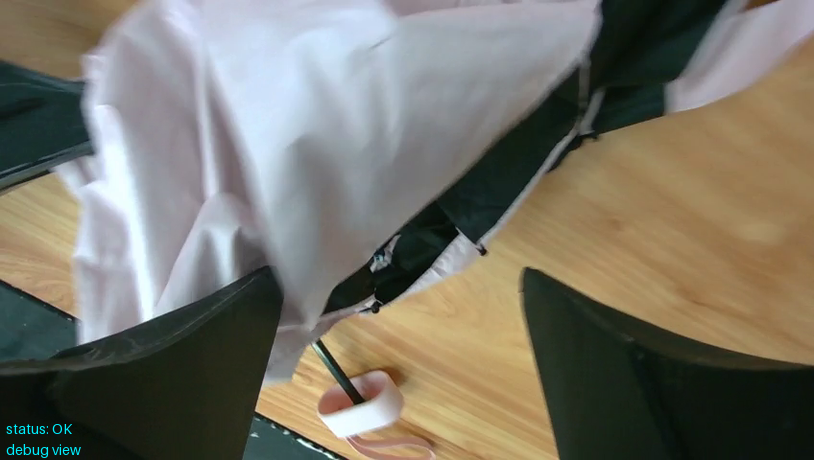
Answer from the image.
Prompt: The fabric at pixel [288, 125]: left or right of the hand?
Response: left

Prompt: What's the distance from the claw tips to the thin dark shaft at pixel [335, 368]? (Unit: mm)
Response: 128 mm

